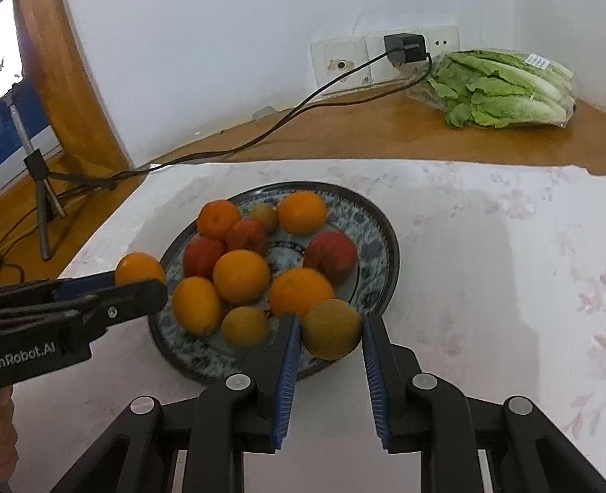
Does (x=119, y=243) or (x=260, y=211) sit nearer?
(x=260, y=211)

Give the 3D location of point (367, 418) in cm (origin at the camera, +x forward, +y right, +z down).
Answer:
(14.0, 3.0, 8.6)

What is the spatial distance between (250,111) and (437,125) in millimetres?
282

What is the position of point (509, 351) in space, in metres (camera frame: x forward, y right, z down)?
(0.139, 0.110, 0.058)

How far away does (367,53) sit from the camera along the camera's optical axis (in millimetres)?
430

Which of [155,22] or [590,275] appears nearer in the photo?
[590,275]

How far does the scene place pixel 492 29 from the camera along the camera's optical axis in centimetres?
41.7

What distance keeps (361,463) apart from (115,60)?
0.536 meters

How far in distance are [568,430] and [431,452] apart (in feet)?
0.401

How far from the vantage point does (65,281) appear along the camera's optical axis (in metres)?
0.154

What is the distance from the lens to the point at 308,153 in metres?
0.352

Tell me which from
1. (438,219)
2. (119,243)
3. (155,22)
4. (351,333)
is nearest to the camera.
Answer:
(351,333)

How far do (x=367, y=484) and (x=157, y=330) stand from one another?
0.153m

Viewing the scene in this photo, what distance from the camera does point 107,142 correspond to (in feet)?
1.372

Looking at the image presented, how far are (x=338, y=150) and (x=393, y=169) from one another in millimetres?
78

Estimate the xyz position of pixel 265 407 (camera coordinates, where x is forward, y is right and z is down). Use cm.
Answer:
(7.3, -1.0, 4.1)

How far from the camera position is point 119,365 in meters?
0.194

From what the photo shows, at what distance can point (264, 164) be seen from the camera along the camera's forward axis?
351mm

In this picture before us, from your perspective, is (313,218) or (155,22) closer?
(313,218)

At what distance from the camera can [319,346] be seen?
0.113 m

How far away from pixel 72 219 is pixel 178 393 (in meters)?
0.399

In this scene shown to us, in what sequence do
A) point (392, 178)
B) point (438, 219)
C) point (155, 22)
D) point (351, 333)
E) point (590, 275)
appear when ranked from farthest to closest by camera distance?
point (155, 22), point (392, 178), point (438, 219), point (590, 275), point (351, 333)

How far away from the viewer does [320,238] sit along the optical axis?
0.190 m
